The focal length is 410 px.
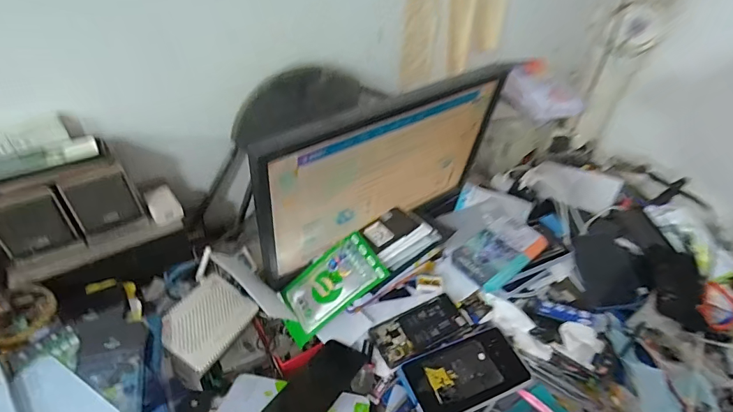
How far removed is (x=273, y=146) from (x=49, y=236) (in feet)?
1.138

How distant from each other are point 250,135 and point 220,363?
0.367 metres

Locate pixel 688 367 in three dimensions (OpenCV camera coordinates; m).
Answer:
(0.510, 0.256, 0.655)

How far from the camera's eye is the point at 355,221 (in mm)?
694

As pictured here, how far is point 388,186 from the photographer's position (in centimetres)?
70.0

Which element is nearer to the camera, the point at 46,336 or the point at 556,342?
the point at 46,336

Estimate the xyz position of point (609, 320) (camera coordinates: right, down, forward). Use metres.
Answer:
(0.415, 0.195, 0.707)

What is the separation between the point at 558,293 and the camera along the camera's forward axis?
74.4 cm

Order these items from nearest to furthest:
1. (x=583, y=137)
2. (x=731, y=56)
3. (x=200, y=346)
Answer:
(x=200, y=346) → (x=731, y=56) → (x=583, y=137)

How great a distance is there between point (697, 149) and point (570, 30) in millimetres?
486

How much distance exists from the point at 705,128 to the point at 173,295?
1.317 metres

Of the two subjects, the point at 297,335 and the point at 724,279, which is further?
the point at 724,279

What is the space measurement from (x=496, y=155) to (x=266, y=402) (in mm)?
691

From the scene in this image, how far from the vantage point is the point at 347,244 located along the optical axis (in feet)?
2.181

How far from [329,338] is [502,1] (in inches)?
29.47

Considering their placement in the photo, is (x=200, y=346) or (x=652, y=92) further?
(x=652, y=92)

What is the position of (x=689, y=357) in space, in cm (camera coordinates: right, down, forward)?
(51.1, 23.9, 65.5)

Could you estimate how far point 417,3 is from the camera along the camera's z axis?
77.2cm

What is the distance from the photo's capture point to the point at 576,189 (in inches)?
36.19

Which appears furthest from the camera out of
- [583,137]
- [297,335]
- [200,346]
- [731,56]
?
[583,137]

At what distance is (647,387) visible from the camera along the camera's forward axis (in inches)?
24.63

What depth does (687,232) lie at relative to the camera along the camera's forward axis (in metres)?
0.822

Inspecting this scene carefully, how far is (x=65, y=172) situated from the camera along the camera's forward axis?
21.21 inches
